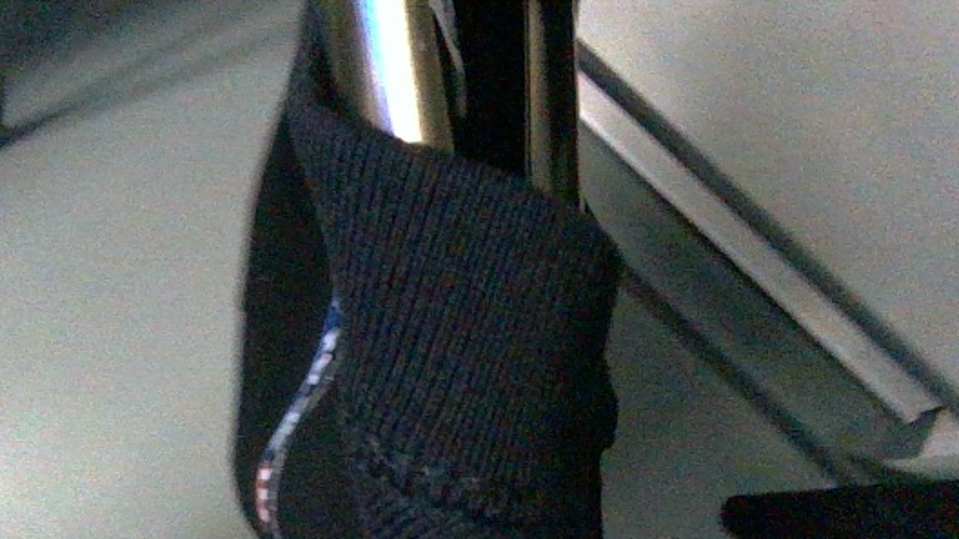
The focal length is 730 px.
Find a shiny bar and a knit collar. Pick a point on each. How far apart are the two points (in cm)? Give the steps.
Shiny bar: at (369, 15), depth ≈ 7.5 cm
Knit collar: at (469, 323), depth ≈ 6.2 cm
Difference in the image plane ≈ 3.4 cm
Depth difference = 7.5 - 6.2 = 1.3 cm
Distance = √(difference in the image plane² + depth difference²) = √(3.4² + 1.3²) = 3.6 cm
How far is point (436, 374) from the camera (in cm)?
6.2
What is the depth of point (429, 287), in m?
0.062
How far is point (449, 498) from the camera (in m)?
0.063
